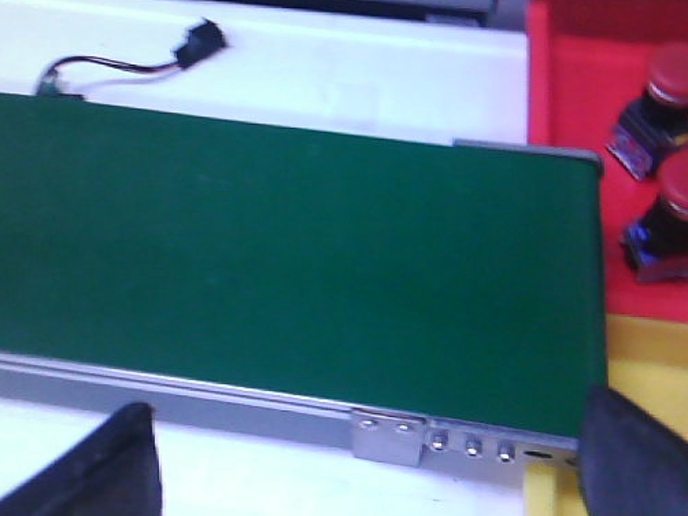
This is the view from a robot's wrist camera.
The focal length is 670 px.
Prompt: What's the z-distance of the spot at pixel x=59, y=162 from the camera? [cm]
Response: 35.9 cm from the camera.

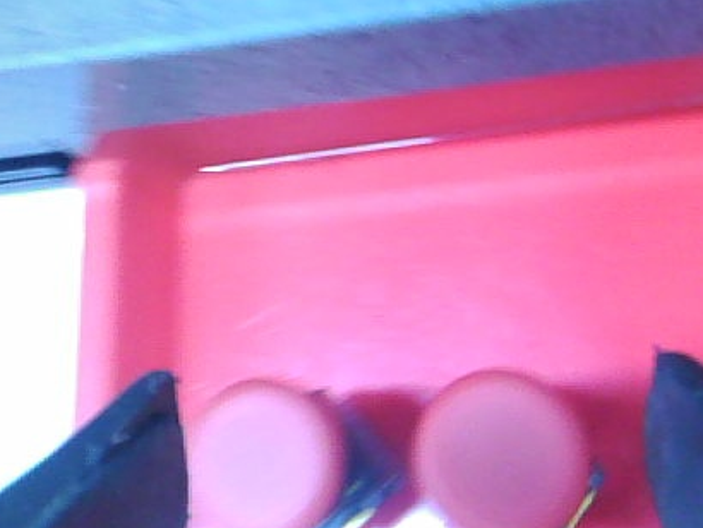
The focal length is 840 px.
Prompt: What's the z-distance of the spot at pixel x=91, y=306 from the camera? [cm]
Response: 27.6 cm from the camera.

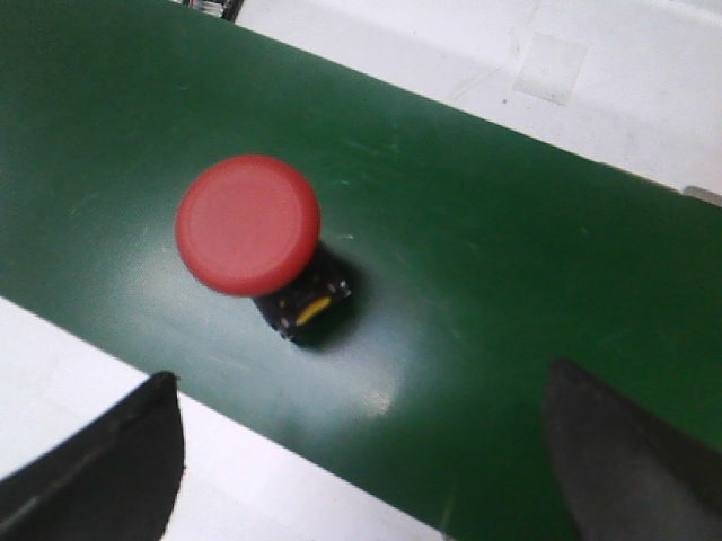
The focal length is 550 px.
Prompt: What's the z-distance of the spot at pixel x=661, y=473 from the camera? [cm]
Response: 7.5 cm from the camera.

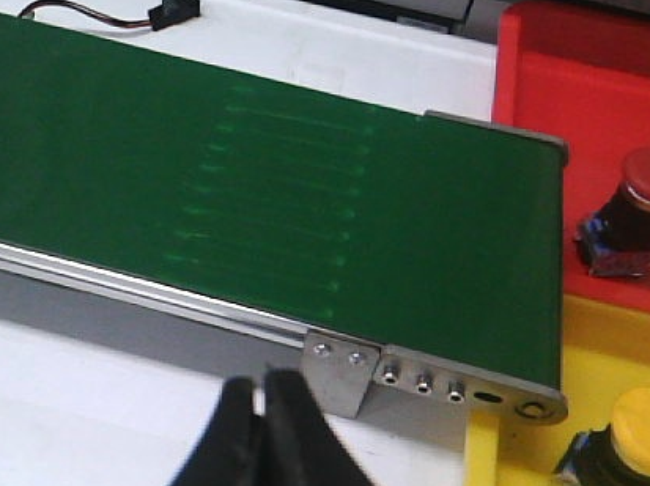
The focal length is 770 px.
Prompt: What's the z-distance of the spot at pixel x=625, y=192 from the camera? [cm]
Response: 41.8 cm from the camera.

